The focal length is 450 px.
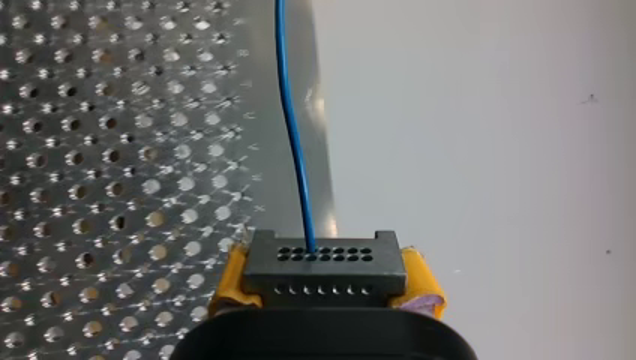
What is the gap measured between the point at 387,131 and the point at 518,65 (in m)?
0.118

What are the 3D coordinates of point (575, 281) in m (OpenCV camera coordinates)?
(0.194, 0.067, 0.345)

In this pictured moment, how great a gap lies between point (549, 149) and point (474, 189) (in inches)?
2.77

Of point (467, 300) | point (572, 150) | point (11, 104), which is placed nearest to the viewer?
point (11, 104)

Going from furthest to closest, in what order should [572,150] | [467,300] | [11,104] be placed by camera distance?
[572,150], [467,300], [11,104]

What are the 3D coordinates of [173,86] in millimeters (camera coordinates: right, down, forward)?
(-90, -66, 279)

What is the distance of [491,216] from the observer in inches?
13.04

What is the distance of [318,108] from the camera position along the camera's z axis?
11.93 inches

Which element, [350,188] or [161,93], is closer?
[161,93]

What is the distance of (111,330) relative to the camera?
0.868ft

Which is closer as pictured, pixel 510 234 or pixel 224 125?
pixel 224 125

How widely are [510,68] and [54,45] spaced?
30.7 cm

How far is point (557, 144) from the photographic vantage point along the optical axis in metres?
0.346

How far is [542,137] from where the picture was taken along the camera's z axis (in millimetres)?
343

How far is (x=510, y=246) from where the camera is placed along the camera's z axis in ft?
1.094

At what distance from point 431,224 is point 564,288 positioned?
0.390 ft

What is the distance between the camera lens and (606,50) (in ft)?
1.175

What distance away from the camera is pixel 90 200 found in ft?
0.869

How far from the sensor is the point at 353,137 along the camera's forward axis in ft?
1.013

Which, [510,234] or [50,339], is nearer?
[50,339]

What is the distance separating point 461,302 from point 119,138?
0.254 meters

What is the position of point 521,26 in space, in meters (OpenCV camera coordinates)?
(0.152, -0.126, 0.343)

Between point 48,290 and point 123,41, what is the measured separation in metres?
0.152
